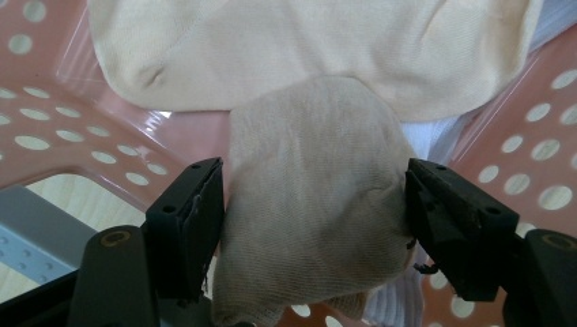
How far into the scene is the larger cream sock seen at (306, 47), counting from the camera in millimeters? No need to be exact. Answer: around 121 mm
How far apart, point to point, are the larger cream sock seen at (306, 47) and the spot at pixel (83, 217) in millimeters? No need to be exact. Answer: around 148 mm
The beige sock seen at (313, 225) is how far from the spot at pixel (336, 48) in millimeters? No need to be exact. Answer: around 73 mm
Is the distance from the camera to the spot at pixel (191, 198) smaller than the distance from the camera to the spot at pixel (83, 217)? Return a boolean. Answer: true
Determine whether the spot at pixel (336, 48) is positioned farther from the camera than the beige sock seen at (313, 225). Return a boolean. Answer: true
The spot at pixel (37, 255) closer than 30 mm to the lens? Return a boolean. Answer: false
